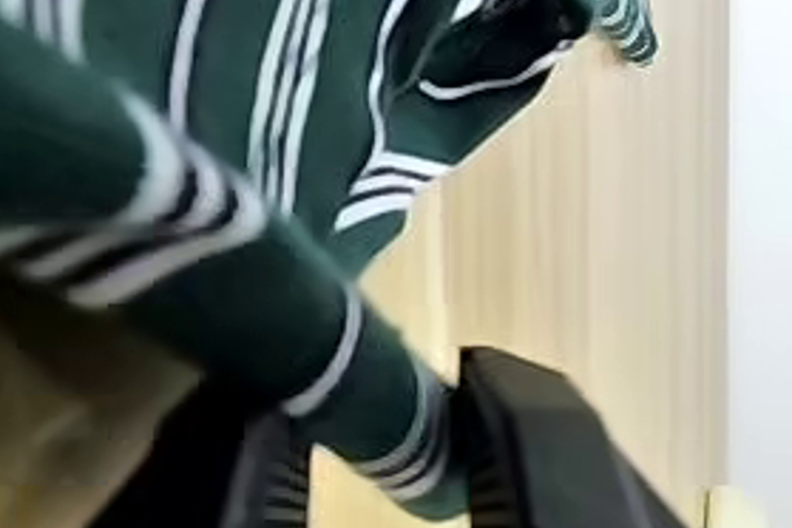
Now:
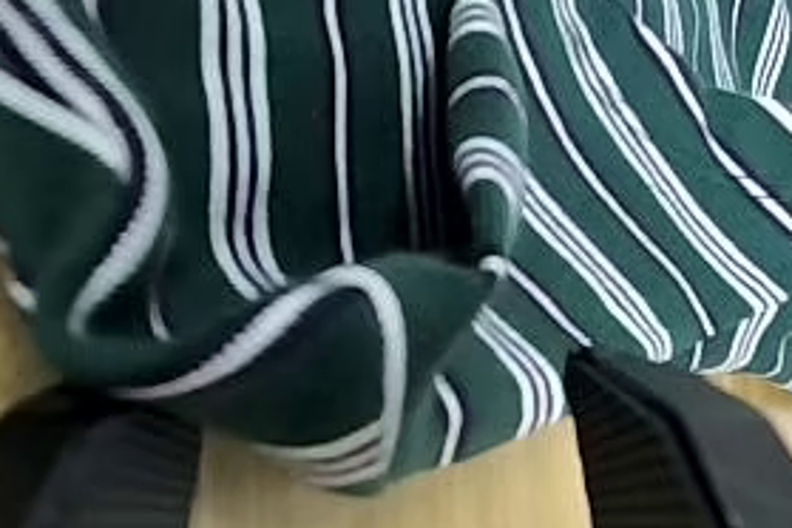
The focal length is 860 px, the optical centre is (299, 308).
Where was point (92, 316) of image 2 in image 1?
moved
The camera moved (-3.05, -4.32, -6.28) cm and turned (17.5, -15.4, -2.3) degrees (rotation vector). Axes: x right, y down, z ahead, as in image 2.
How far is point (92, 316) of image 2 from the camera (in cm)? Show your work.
In image 1: it moved, so can't triangulate
Depth by eye ≈ 8.5 cm
